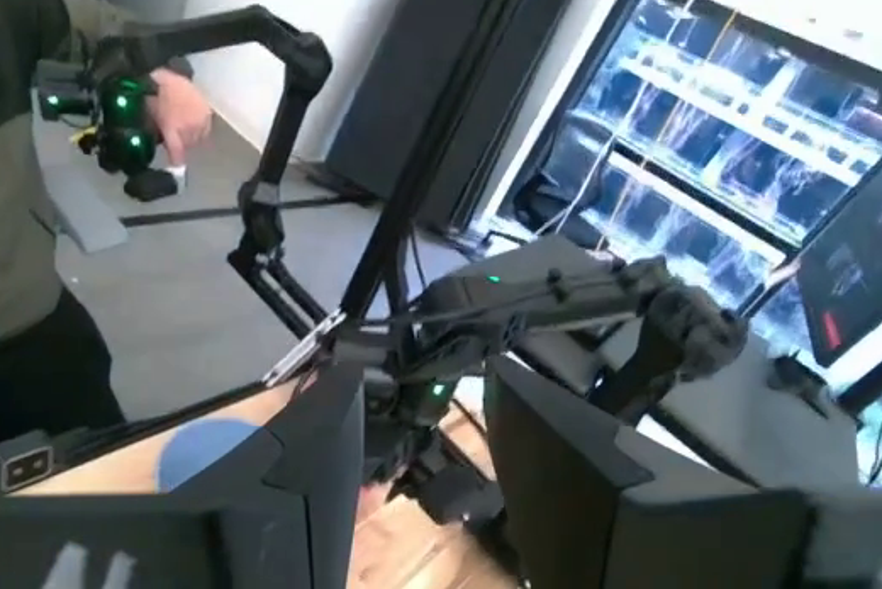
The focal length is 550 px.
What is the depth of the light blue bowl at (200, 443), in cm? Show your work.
True size ≈ 10.2 cm
Edges: (156, 474), (234, 420)
Apparent size = sqrt((234 - 156)^2 + (474 - 420)^2) = 95 px
Depth = focal length * true size / apparent size = 550 * 10.2 / 95 = 59.1 cm
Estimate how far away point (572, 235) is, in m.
3.300
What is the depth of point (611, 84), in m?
3.174
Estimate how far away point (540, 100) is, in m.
3.268
